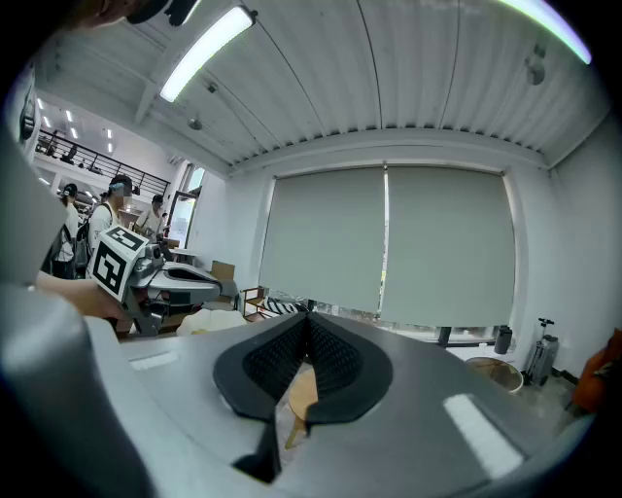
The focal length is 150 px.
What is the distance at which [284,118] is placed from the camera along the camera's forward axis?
4.818ft

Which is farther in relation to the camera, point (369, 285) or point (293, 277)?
point (293, 277)

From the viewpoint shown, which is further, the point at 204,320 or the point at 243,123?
the point at 243,123

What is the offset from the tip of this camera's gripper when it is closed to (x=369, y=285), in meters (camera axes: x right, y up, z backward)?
(0.669, -0.410, -1.435)

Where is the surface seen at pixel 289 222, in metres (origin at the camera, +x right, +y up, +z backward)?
(-0.311, 0.317, -2.102)

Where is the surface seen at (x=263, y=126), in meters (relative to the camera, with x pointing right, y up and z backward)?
(-0.625, 1.570, -1.611)

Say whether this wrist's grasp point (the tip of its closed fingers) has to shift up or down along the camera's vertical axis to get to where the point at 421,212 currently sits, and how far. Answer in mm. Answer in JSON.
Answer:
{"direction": "up", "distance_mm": 408}

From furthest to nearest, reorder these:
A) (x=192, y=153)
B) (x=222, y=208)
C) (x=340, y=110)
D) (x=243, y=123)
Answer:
(x=222, y=208) > (x=192, y=153) > (x=243, y=123) > (x=340, y=110)

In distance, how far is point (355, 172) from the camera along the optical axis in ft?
5.883

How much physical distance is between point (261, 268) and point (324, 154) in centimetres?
191.5

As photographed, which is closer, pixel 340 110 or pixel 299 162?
pixel 340 110

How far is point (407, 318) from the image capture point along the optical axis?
1309 mm

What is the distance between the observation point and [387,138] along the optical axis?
4.526 ft

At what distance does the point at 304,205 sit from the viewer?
203.4 cm

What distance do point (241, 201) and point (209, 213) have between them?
42.39 inches

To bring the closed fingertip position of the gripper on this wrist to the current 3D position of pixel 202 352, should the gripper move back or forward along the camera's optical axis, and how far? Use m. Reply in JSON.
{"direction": "back", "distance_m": 0.056}

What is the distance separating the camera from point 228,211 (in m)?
2.463

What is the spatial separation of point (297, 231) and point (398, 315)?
1614 mm

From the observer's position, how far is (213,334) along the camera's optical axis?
64mm

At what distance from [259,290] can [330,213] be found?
152.8cm

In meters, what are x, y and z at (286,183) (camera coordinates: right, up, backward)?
(-0.391, 0.976, -2.241)

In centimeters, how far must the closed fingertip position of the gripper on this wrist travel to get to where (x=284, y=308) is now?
144.8

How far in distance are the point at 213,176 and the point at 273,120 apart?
2397 millimetres

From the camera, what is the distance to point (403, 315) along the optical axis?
1.334 metres

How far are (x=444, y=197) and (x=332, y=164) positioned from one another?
4.767ft

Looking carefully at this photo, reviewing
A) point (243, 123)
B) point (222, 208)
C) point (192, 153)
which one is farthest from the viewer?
point (222, 208)

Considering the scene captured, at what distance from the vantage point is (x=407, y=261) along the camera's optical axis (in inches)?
55.51
